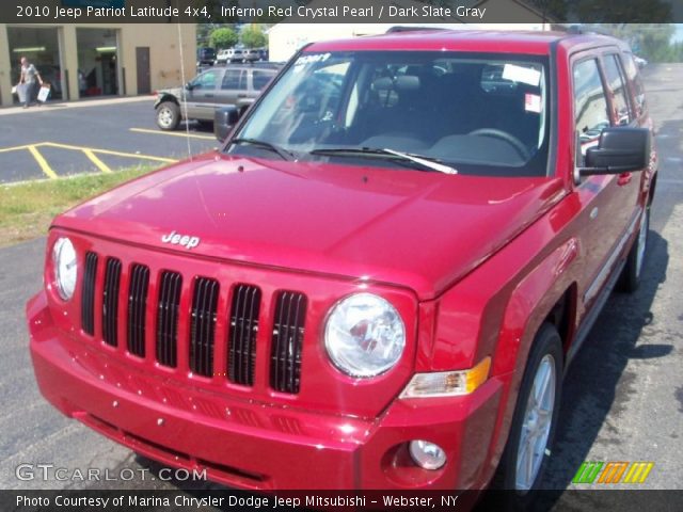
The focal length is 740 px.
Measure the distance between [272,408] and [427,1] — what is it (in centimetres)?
3078

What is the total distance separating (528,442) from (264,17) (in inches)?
2487

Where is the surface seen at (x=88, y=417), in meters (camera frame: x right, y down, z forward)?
(-1.01, 0.64, 2.95)

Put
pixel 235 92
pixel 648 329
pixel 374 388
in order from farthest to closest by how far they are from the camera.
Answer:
1. pixel 235 92
2. pixel 648 329
3. pixel 374 388

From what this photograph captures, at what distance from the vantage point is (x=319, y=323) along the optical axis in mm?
2398

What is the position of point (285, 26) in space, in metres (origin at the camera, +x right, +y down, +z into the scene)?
(-3.68, -15.11, 48.69)

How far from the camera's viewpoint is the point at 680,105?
2584 centimetres

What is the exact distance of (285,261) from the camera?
97.6 inches

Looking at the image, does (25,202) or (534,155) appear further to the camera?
(25,202)

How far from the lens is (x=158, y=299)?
268 cm

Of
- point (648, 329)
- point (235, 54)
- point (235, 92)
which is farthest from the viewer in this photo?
point (235, 54)

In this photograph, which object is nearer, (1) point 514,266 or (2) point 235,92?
(1) point 514,266

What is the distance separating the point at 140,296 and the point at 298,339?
2.25 ft

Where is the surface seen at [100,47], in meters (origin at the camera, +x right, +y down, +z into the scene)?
(-9.95, -8.62, 30.64)

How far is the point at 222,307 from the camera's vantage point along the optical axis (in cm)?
252

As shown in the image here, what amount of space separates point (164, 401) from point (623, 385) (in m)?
2.87

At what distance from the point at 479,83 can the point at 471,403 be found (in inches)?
81.9

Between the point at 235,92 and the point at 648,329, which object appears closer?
the point at 648,329

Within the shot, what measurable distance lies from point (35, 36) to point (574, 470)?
29.0 meters

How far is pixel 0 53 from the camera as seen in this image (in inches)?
1033

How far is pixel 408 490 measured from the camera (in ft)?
7.75

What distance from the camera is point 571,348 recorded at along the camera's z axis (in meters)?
3.54

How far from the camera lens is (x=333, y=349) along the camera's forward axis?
7.94 ft
